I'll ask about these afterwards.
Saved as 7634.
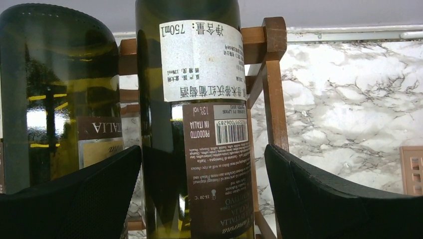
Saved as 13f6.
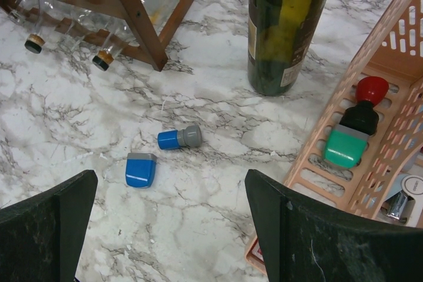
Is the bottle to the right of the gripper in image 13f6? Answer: yes
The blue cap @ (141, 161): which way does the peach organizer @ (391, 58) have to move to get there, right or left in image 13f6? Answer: left
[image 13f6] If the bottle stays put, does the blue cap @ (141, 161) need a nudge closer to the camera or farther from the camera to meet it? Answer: closer
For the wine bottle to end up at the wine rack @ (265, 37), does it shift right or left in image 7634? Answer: right
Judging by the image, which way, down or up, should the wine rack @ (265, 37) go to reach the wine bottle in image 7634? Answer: down
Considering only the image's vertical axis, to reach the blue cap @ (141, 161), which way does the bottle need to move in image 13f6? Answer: down
